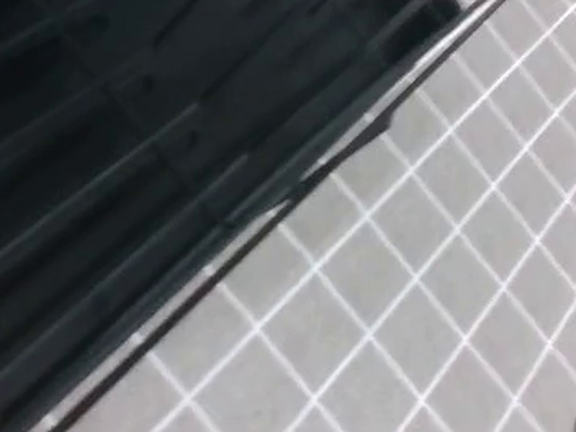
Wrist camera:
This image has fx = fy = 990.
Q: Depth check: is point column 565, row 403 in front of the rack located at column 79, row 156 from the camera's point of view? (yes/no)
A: No.
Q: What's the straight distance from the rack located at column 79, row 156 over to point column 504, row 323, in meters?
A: Roughly 0.239 m.
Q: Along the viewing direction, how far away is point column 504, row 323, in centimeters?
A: Roughly 50.9 cm.
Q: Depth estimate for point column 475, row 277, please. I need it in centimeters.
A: Roughly 51.1 cm.
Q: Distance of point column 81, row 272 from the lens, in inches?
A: Roughly 14.8 in.
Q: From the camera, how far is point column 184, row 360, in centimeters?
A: Roughly 38.9 cm.
